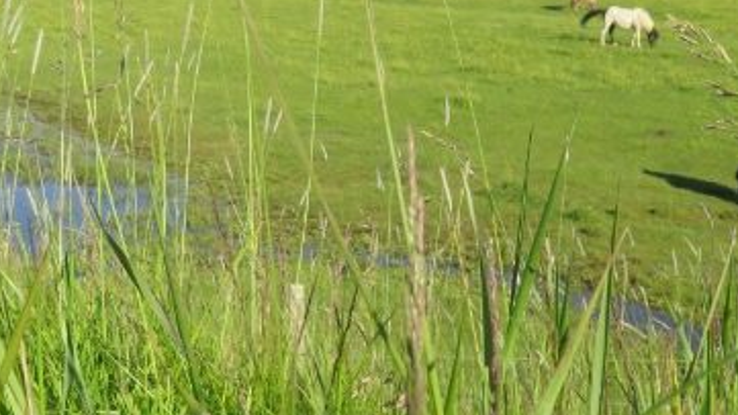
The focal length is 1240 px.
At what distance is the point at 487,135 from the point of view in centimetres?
1967

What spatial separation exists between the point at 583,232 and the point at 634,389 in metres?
12.3

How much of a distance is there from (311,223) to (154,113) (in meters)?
10.3

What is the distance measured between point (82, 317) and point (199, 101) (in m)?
19.4

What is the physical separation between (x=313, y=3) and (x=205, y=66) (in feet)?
45.4

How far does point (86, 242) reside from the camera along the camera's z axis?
2.79 metres

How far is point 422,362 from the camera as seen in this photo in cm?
86

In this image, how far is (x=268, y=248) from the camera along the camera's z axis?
2137mm

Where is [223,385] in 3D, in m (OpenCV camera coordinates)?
(-0.23, 0.28, 1.98)

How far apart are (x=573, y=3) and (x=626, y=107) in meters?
18.5

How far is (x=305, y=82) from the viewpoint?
939 inches

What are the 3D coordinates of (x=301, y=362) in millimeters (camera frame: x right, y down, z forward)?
(-103, 238, 1929)

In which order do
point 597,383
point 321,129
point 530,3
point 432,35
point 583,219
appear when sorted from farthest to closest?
point 530,3
point 432,35
point 321,129
point 583,219
point 597,383

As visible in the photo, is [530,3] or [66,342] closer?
[66,342]

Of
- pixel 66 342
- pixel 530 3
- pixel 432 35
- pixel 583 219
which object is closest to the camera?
pixel 66 342

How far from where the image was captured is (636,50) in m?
29.4

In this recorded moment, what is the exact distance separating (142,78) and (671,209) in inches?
529

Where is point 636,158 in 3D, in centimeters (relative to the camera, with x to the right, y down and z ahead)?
(400, -73, 1834)

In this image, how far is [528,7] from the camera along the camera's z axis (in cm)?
4071

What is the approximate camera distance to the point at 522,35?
32.2 m

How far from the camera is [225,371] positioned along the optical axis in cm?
211

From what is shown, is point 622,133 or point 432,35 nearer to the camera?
point 622,133

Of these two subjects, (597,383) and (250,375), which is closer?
(597,383)
